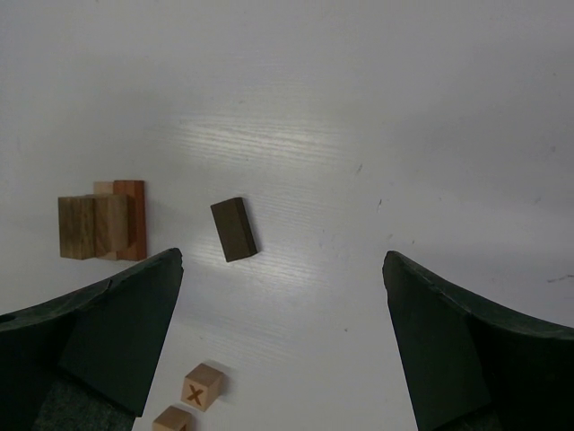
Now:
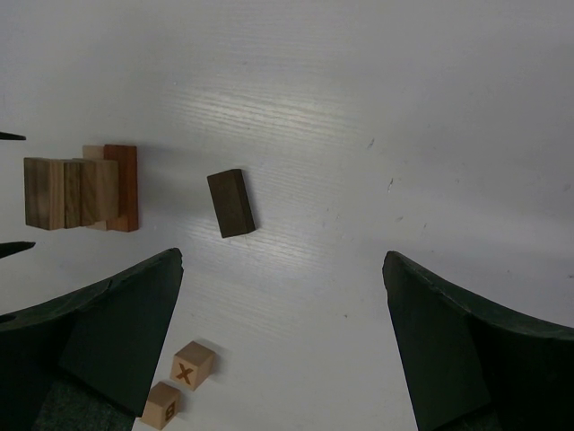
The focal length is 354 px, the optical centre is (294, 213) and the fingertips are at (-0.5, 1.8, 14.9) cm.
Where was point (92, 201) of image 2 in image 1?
[104, 233]
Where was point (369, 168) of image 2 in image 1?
[359, 191]
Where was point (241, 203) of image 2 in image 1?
[243, 228]
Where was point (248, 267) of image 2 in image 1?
[252, 288]
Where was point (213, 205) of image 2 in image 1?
[217, 231]
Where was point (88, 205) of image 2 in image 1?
[101, 237]
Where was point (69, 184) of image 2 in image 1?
[84, 218]
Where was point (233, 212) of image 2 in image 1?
[236, 237]
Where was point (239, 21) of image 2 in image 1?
[235, 65]
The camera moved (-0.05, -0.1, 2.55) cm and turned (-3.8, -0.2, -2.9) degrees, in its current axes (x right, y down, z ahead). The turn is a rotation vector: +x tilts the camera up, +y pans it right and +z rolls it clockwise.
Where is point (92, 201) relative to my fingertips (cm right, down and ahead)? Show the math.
Match in image 1: (104, 233)
Lens distortion: small
Corrected for the turn = (104, 233) rotated by (3.8, 0.2, 2.9) degrees = (106, 200)
Disparity in x = 106 − 92 = 14 px
Pixels from centre = 106 − 294 = -188 px
Depth = (focal length × move right − pixels from centre × move ahead) / disparity = (354 × (-0.05) − (-188) × 2.55) / 14 = (-17.7 − (-479.4)) / 14 = 461.7 / 14 = 33.0 cm
Right of the camera = (x − centre x) × depth / focal length = (92 − 294) × 33.0 / 354 = -18.8 cm
Down from the camera = (y − centre y) × depth / focal length = (201 − 213) × 33.0 / 354 = -1.1 cm
From the fingertips = (right, down, depth) − fingertips = (-18.8, -1.1, 33.0) − (-0.5, 1.8, 14.9) = (-18.3, -2.9, 18.1) cm
Would closing now pinch that exact spot? no
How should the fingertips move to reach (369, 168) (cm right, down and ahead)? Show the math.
Match in image 1: (359, 191)
Lens distortion: small
Corrected for the turn = (359, 191) rotated by (3.8, 0.2, 2.9) degrees = (362, 171)
Disparity in x = 362 − 369 = -7 px, too small to triangulate
Depth by eye ≈ 29.1 cm
Right of the camera = (x − centre x) × depth / focal length = (369 − 294) × 29.1 / 354 = 6.2 cm
Down from the camera = (y − centre y) × depth / focal length = (168 − 213) × 29.1 / 354 = -3.7 cm
From the fingertips = (right, down, depth) − fingertips = (6.2, -3.7, 29.1) − (-0.5, 1.8, 14.9) = (6.7, -5.5, 14.2) cm
Would closing now pinch that exact spot? no
